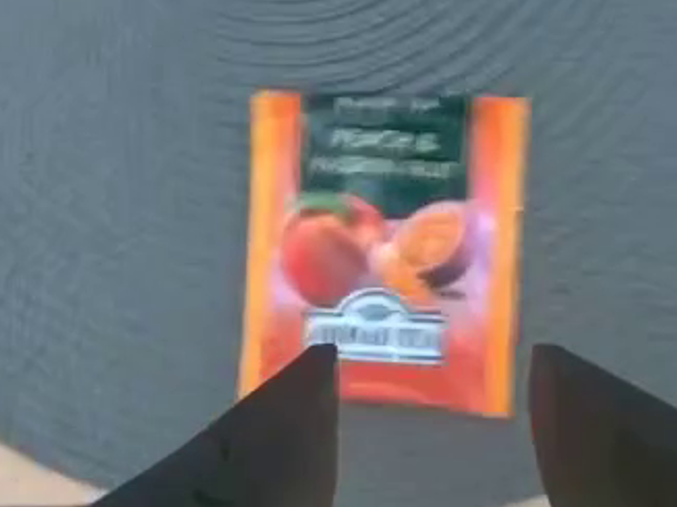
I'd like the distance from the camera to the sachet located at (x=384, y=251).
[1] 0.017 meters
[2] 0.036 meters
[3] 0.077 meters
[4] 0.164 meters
4
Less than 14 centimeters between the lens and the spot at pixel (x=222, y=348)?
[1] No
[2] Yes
1
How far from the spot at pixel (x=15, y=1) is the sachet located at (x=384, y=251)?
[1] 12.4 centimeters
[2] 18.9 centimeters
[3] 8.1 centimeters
1
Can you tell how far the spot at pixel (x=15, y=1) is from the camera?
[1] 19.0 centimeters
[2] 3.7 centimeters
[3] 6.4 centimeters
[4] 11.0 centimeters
1
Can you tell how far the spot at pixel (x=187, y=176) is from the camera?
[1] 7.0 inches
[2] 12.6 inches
1
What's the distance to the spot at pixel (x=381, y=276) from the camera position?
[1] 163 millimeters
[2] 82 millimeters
1
